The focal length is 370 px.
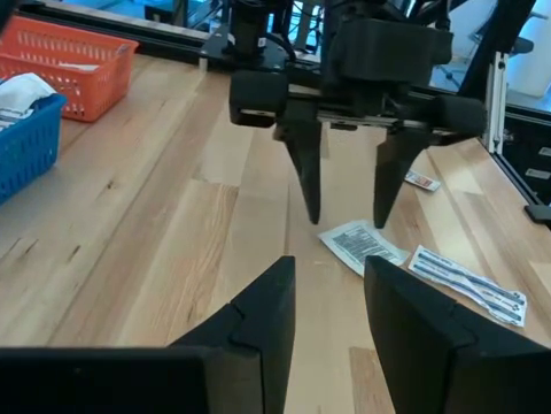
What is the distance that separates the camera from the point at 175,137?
404 millimetres

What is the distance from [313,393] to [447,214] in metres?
0.246

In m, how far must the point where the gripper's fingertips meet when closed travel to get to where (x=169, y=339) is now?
0.146

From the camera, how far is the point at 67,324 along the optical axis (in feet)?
0.709

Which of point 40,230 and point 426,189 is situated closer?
point 40,230

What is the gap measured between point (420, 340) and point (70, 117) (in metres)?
0.416

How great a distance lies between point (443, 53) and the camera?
22.8 cm

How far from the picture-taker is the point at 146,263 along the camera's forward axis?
10.26 inches

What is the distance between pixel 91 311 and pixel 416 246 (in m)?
0.253

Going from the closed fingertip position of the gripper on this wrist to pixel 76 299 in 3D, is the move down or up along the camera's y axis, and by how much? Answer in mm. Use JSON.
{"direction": "down", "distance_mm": 36}

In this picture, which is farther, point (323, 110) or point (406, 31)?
point (323, 110)

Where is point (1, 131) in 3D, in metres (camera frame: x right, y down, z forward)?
(-0.180, -0.050, 0.256)

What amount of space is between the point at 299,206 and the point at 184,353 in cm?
30.7

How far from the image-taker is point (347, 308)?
25.5 cm

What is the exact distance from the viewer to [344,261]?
11.46 inches

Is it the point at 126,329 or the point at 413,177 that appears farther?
the point at 413,177

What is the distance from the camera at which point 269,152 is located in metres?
0.410

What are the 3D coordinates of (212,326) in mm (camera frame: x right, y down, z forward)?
(-11, 21, 66)

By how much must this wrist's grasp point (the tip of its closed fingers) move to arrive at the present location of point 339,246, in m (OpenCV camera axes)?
(0.036, 0.012, 0.195)

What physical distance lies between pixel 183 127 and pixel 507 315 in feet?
1.189

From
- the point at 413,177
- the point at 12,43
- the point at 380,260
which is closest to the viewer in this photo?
the point at 380,260

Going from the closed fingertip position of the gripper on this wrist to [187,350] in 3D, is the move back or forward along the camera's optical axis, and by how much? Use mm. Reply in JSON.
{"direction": "back", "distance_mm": 72}

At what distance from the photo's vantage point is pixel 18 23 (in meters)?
0.445

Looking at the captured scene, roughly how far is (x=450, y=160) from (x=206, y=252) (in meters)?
0.353

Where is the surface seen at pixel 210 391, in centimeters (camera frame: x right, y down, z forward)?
(-0.6, 1.8, 3.6)

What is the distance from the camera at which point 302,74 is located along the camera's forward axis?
586mm

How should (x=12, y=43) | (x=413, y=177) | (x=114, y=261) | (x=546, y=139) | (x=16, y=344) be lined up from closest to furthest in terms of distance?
(x=16, y=344), (x=114, y=261), (x=413, y=177), (x=12, y=43), (x=546, y=139)
